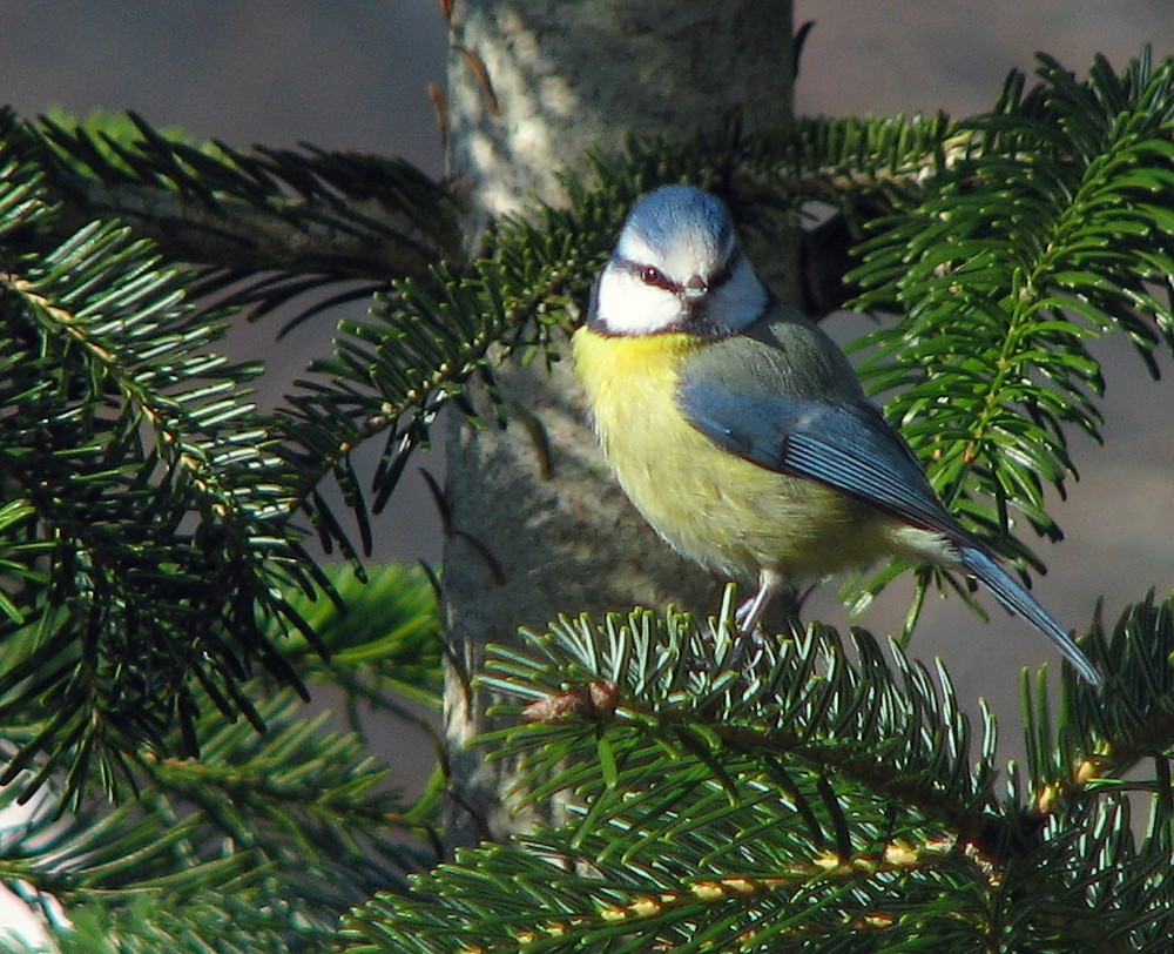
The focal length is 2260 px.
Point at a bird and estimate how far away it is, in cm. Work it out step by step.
Pixel: (754, 424)
Endpoints: (604, 269), (1092, 683)
Apparent span = √((1092 - 604)² + (683 - 269)²) = 640 px
True span ≈ 10.8 cm
Depth = focal length · true span / apparent span = 2260 · 10.8 / 640 = 38.1 cm
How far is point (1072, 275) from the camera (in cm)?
33.5
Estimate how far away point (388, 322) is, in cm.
34.0
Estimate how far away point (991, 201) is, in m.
0.344
